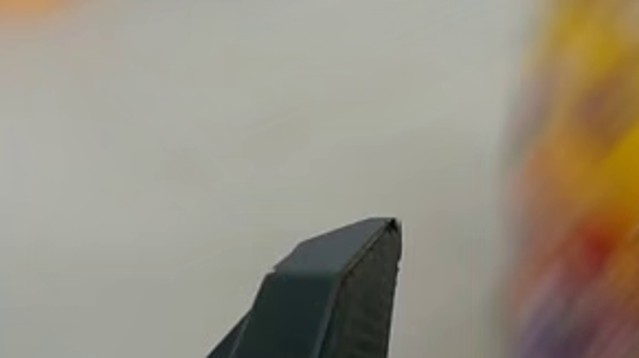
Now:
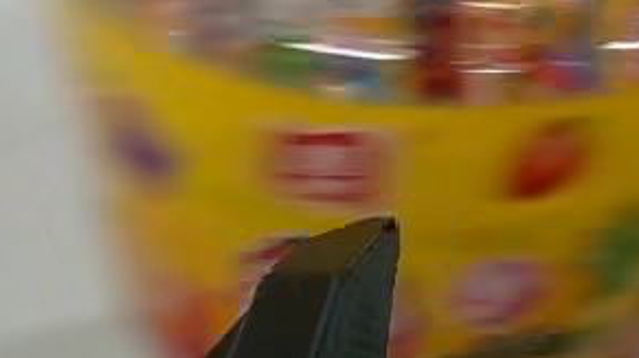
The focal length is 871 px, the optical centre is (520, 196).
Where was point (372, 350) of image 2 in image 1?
on the gripper
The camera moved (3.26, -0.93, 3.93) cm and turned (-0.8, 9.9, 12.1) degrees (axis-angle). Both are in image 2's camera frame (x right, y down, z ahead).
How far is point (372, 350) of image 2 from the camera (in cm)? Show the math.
Same point in image 1: it moves with the camera, so can't triangulate
Estimated depth ≈ 8.4 cm
